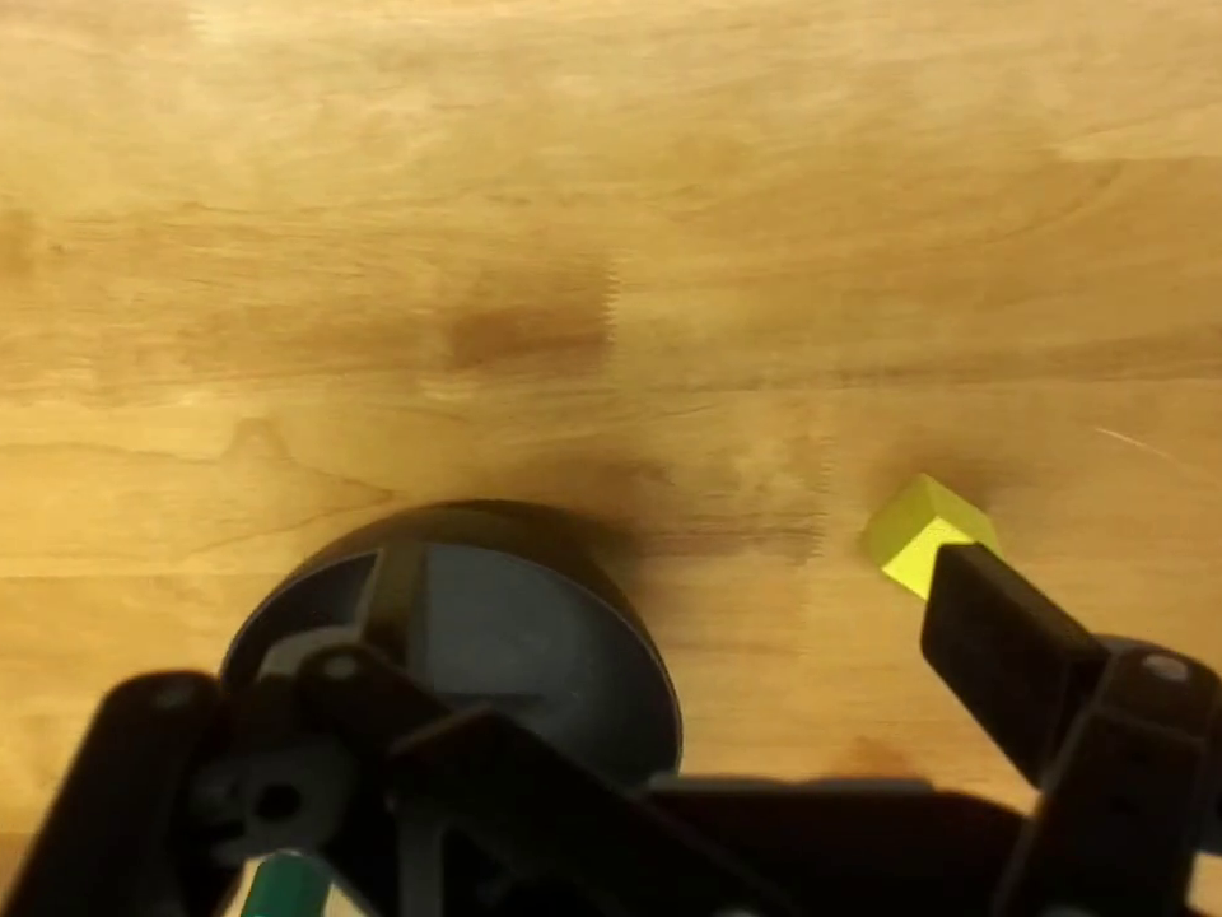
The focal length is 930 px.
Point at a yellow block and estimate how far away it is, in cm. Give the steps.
Position in the image: (928, 520)
Edges: (893, 579), (969, 503)
Apparent span = √((969 - 893)² + (579 - 503)²) = 107 px
Physical span ≈ 4.1 cm
Distance from the camera = focal length × physical span / apparent span = 930 × 4.1 / 107 = 35.6 cm
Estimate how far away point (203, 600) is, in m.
0.40
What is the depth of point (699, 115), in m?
0.30
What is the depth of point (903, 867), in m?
0.09
